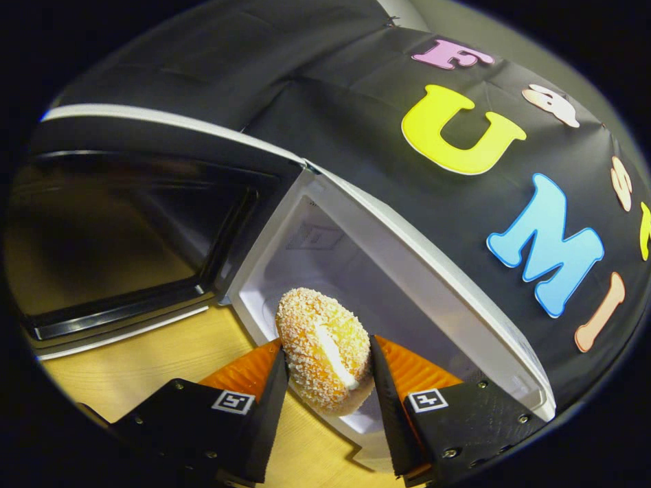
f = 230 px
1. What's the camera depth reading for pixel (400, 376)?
8.4 cm
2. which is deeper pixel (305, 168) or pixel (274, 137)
Pixel (274, 137)
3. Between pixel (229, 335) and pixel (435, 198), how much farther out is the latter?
27.1 cm
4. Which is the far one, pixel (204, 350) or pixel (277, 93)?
Pixel (277, 93)
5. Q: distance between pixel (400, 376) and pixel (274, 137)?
81.3 cm
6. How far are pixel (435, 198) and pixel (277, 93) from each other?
66.9 cm
